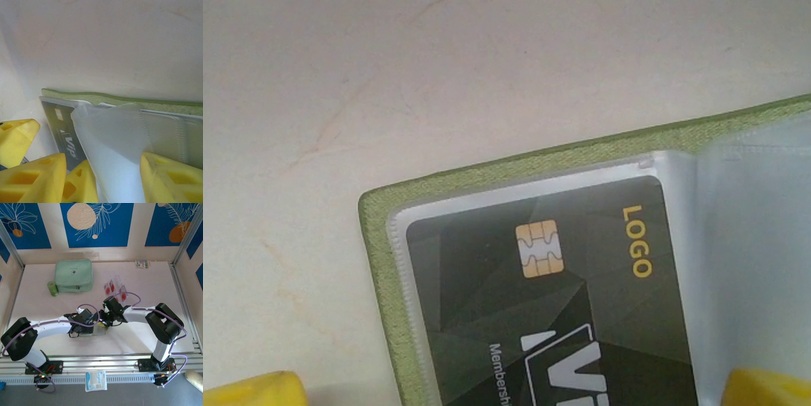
fingers to the dark VIP card at (x=585, y=353) forward along the approach axis (cm) ... 1
the olive-green card holder at (x=404, y=336) from gripper fingertips (cm) ... 3
L/R of the dark VIP card at (x=585, y=353) w.r.t. gripper ... right
